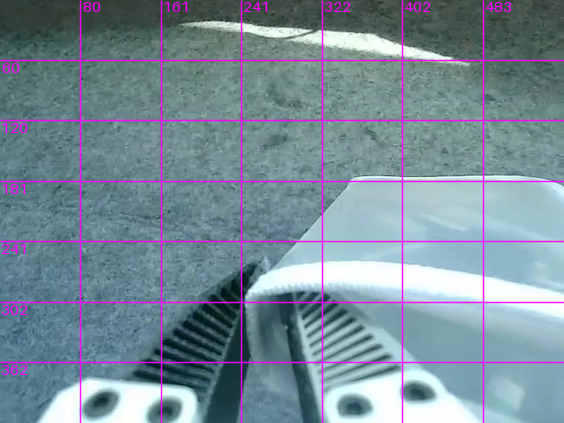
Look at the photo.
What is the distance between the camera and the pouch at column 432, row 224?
241 millimeters
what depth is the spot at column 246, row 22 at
311 millimeters
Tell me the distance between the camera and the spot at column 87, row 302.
258 millimeters
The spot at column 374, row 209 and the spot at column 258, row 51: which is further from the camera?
the spot at column 258, row 51
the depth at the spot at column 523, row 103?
278 millimeters
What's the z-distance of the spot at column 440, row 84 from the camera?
286 millimeters
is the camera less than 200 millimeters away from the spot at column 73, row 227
no
